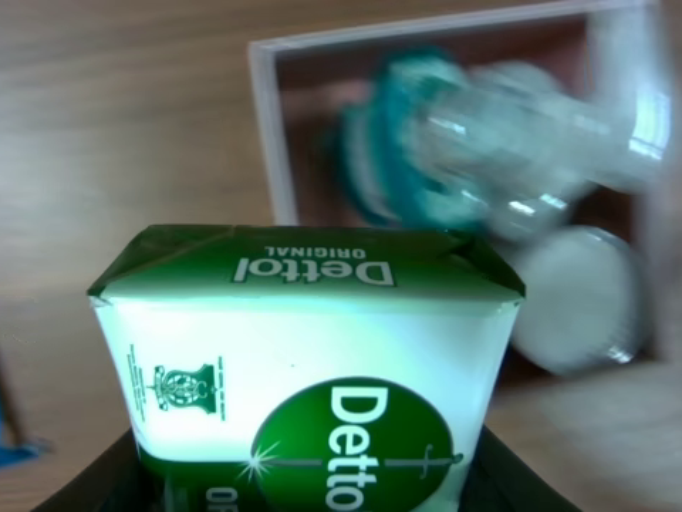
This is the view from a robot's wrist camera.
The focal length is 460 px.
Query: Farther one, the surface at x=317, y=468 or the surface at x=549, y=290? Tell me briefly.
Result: The surface at x=549, y=290 is further.
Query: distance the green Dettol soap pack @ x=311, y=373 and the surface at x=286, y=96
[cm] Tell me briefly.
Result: Looks like 26.4 centimeters.
